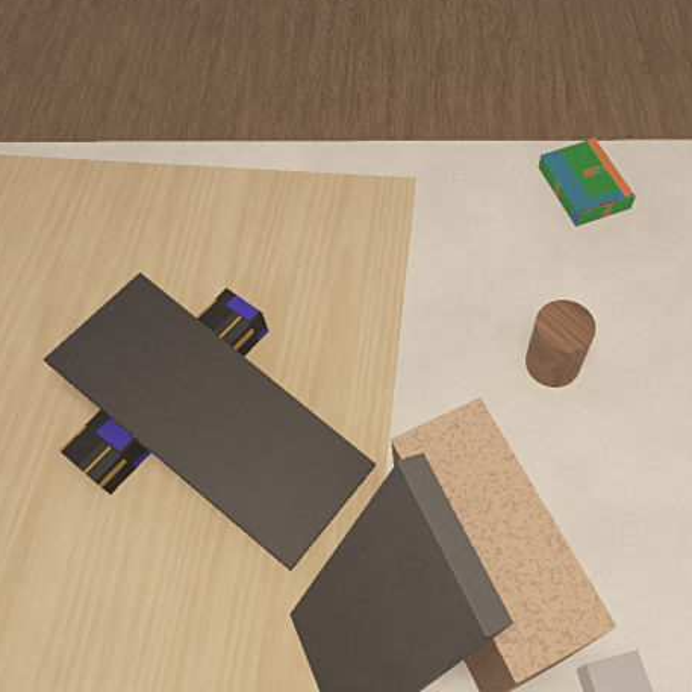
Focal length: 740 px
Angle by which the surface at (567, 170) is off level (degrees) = 0
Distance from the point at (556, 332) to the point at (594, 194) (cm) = 13.8
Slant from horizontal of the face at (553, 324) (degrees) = 0
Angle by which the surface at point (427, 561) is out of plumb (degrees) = 24
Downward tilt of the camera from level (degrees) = 61
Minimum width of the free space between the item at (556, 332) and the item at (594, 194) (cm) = 9.1
